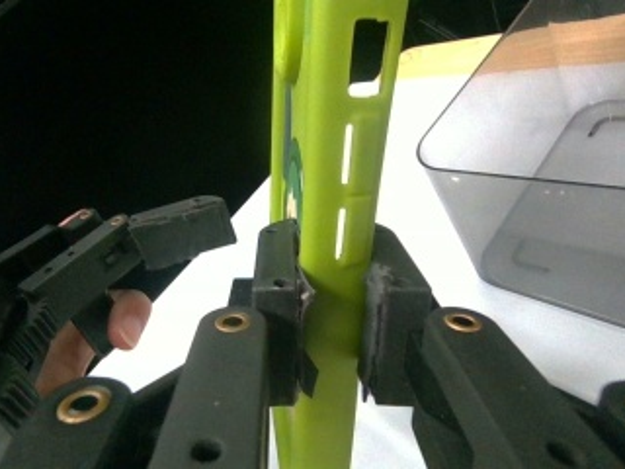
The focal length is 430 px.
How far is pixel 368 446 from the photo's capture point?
0.233 metres

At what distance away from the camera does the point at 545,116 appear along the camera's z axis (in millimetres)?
289

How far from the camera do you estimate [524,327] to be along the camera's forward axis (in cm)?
23.4

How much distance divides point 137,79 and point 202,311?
2.340 ft

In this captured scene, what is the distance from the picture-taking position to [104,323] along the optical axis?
0.168m

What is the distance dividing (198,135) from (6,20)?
42.8 cm

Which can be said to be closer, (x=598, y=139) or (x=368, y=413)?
(x=368, y=413)

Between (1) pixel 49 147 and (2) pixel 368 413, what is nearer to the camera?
(2) pixel 368 413

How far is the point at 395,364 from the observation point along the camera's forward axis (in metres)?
0.080

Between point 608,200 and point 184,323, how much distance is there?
1.118 feet

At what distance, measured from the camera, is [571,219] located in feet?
0.567

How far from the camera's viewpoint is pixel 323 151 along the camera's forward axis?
0.075 m

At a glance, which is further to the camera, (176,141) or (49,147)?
(176,141)

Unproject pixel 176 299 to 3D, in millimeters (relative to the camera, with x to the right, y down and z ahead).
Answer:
(-139, 67, 425)

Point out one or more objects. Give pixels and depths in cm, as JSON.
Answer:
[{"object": "thin shell", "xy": [342, 196], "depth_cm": 7.9}, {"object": "box", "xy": [571, 184], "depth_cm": 15.7}]

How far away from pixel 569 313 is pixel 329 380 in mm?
188

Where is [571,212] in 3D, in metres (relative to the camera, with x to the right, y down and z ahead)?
(0.098, -0.009, 0.169)

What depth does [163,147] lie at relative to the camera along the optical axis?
38.14 inches
